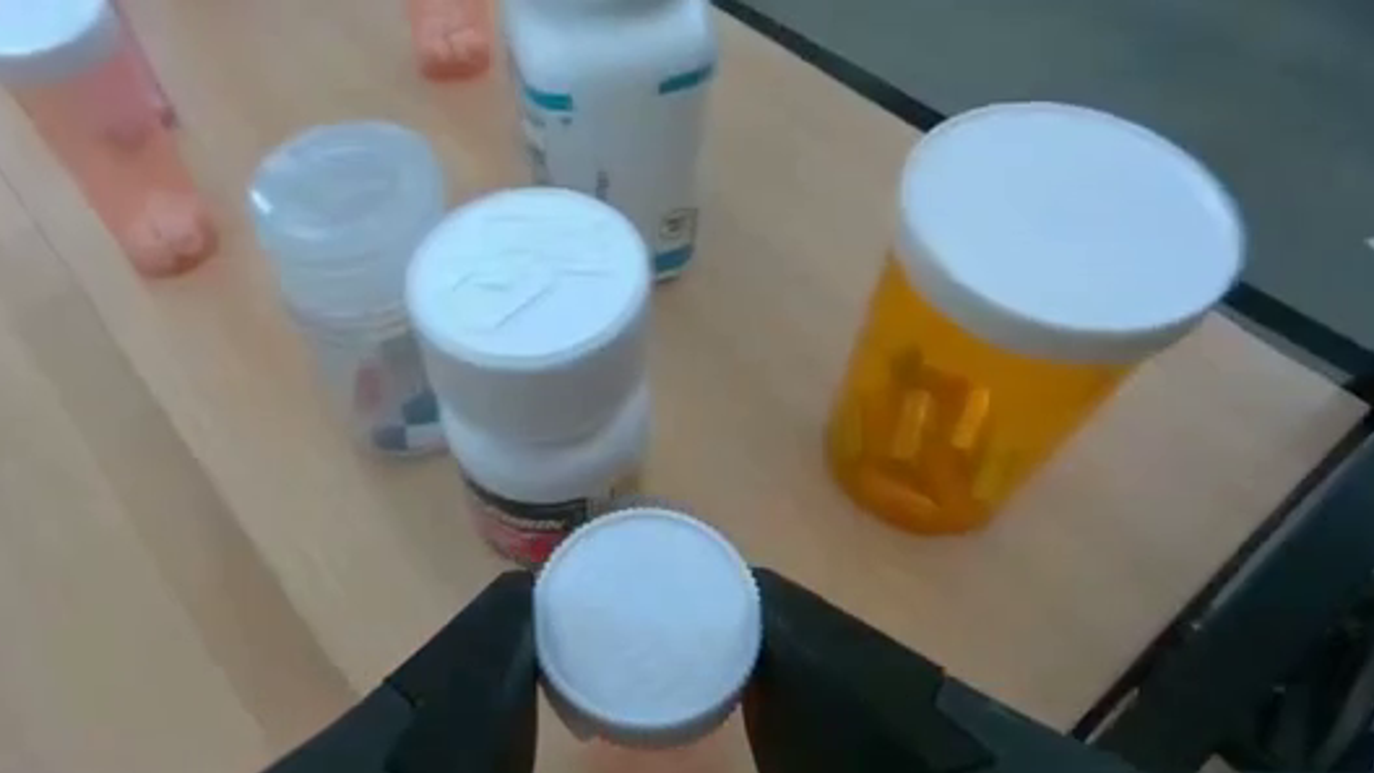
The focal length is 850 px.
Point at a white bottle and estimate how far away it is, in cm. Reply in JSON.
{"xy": [615, 55], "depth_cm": 15.1}
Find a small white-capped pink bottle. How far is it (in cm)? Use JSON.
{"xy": [55, 48], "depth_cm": 16.1}
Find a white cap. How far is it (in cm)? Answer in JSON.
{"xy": [1073, 230], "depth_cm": 11.7}
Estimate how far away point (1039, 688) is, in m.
0.150
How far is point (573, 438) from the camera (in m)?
0.123
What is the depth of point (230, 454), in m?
0.177
